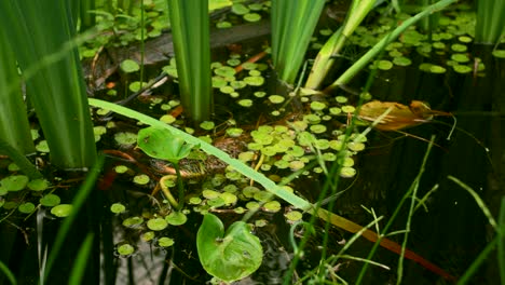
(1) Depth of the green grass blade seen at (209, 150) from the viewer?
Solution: 1.42 meters.
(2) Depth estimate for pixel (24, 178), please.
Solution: 1.48 meters.
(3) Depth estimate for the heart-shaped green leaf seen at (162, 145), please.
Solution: 1.41 meters.
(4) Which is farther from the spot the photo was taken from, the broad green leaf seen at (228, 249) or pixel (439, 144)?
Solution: Pixel (439, 144).
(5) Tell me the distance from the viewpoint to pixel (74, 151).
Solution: 1.49 meters.
